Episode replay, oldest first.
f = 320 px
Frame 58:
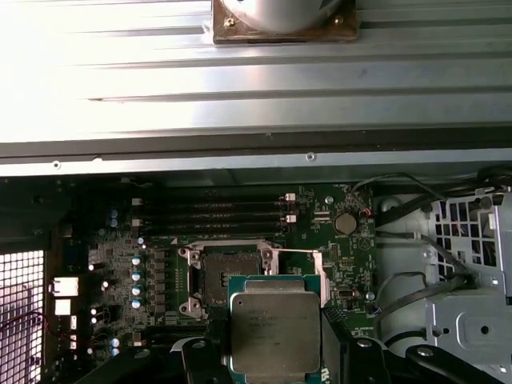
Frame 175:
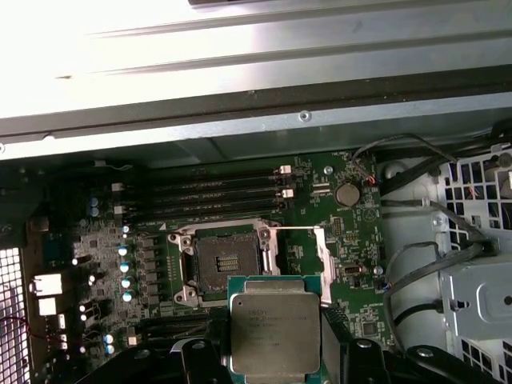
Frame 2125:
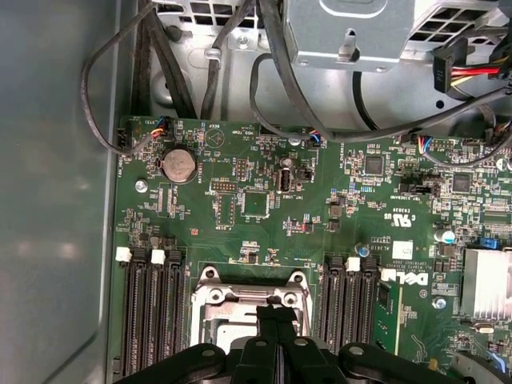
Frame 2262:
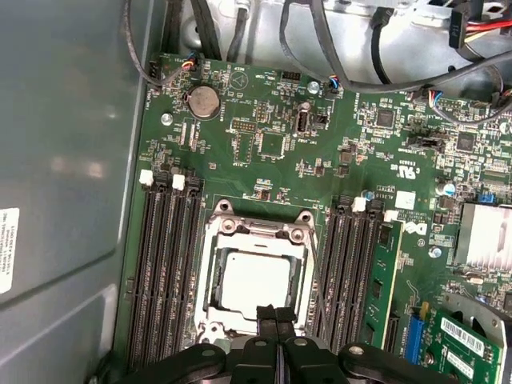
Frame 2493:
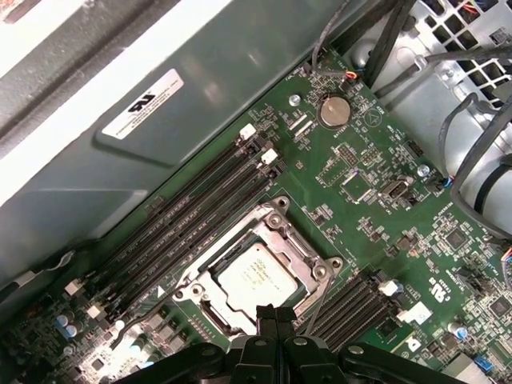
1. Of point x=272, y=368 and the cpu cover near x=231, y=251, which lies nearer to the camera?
point x=272, y=368
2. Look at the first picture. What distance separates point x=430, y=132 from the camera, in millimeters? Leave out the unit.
167
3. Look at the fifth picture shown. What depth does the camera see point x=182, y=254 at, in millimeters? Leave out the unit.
214
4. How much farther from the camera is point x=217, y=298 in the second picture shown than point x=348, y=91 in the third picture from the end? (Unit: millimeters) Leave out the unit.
72
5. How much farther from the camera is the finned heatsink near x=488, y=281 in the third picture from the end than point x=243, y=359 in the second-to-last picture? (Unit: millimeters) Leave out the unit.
96
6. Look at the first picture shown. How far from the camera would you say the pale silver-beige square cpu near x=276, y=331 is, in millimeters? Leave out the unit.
144
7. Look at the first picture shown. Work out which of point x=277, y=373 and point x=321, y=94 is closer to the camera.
point x=277, y=373
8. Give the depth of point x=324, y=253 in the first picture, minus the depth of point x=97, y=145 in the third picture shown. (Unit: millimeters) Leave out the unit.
131
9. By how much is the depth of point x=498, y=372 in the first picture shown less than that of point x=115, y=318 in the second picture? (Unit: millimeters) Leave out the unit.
55
